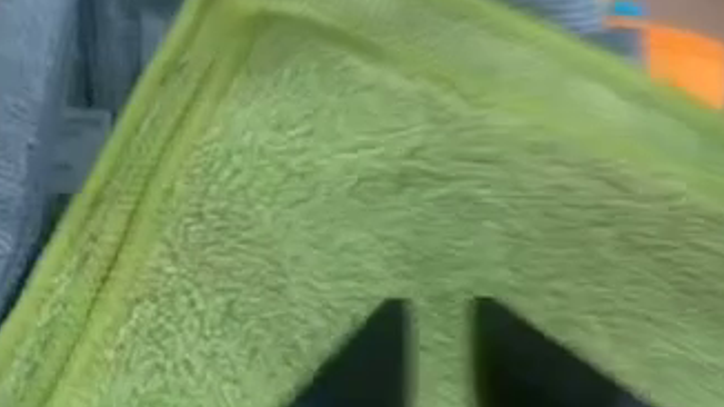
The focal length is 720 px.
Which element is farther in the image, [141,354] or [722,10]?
[722,10]

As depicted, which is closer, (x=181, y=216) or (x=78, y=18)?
(x=181, y=216)

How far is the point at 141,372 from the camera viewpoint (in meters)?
0.137

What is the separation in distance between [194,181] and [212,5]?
0.111ft

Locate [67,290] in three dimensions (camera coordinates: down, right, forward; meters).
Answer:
(0.016, -0.055, 0.135)

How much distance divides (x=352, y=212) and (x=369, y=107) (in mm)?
21

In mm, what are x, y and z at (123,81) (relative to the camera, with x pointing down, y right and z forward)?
(-26, -52, 157)

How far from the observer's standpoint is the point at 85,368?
135mm

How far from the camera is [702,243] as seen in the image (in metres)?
0.138

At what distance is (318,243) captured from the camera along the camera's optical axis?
14.1 centimetres

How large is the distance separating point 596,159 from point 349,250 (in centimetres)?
5.1

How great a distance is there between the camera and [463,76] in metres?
0.138

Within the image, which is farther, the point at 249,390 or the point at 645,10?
the point at 645,10

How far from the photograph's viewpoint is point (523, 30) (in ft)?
0.454

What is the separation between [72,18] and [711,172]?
0.446 ft

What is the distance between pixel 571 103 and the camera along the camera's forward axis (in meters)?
0.138

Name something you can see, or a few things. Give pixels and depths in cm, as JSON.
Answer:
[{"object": "lime green towel", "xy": [411, 183], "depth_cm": 14.0}]

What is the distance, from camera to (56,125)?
15.2 cm
